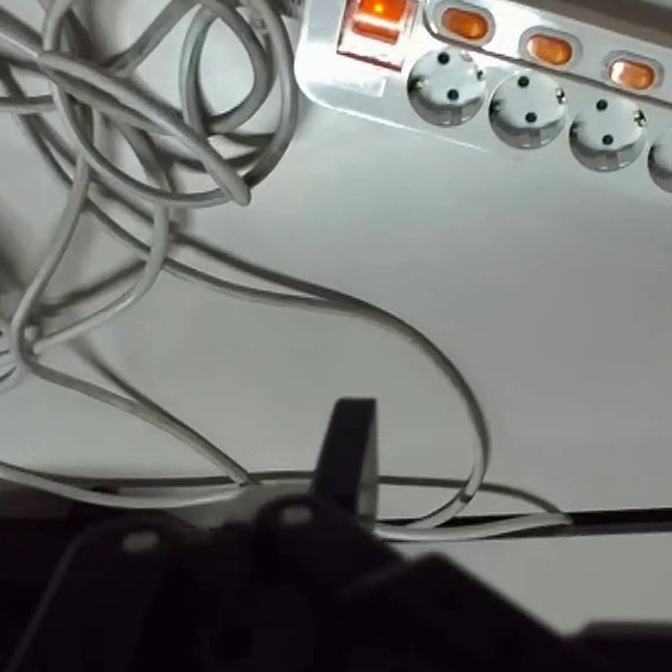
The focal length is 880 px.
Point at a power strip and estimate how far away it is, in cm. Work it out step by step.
Position in the image: (481, 67)
Edges: (583, 179), (629, 24)
Apparent size = sqrt((629 - 583)**2 + (179 - 24)**2) = 162 px
Real size ~ 7.8 cm
Distance from the camera = focal length * real size / apparent size = 880 * 7.8 / 162 = 42.4 cm
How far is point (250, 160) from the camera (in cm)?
49.7
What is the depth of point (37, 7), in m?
0.456
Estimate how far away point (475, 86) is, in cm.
44.3
